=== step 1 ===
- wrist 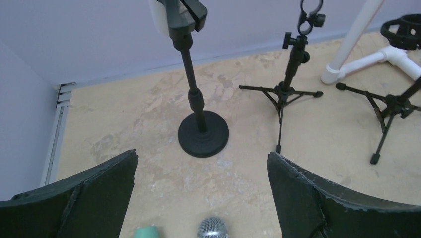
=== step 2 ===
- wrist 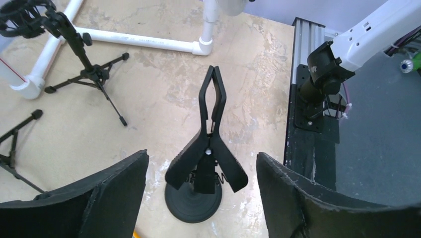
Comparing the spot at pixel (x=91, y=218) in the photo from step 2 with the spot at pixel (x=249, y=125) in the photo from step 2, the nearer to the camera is the spot at pixel (x=91, y=218) in the photo from step 2.
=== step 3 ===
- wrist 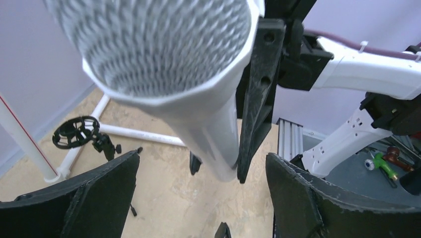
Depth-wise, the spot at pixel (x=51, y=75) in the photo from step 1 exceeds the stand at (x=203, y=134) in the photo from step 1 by 11 centimeters.
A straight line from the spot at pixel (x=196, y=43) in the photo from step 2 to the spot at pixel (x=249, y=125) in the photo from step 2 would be 25 centimeters long.
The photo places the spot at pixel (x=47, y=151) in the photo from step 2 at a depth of 41 centimeters.
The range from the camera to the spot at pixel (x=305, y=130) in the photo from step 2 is 50 centimeters.
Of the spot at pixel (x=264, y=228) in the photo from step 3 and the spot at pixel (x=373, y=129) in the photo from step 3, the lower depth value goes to the spot at pixel (x=373, y=129) in the photo from step 3.
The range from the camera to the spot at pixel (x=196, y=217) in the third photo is 55 centimeters.
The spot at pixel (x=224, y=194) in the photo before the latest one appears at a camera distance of 42 centimeters.
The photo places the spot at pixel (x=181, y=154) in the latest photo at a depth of 67 centimeters.
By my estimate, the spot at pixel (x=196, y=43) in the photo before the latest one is 55 centimeters from the camera.
